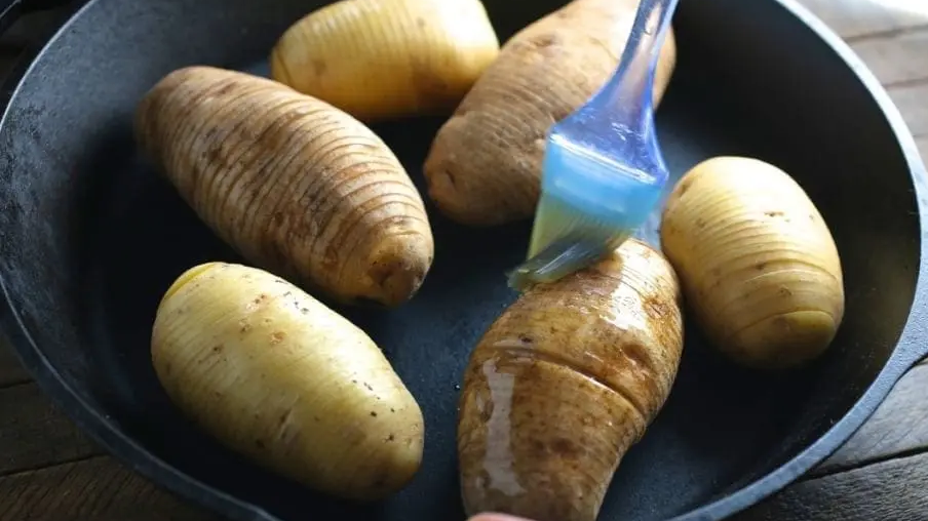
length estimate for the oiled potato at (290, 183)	11 cm
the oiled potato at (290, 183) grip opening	6 cm
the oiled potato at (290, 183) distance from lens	50 cm
